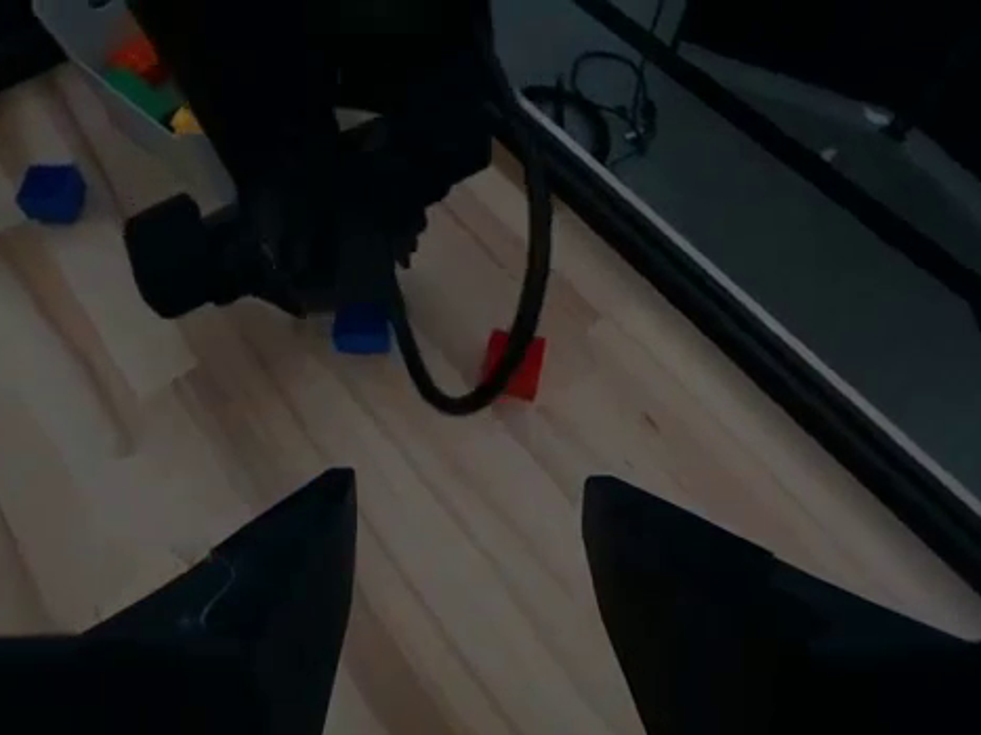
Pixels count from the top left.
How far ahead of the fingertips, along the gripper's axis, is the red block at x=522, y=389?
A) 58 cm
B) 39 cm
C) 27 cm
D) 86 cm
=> C)
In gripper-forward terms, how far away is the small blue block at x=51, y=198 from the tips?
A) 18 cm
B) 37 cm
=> B)
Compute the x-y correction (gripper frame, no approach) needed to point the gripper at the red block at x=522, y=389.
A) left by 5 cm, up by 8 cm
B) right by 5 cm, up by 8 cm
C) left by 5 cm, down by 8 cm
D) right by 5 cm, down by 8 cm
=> D)
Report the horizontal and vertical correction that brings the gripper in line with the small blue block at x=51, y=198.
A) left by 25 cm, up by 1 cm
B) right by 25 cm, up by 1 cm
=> A)
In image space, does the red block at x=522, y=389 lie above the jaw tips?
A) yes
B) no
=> A)
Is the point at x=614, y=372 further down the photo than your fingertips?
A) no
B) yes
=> A)
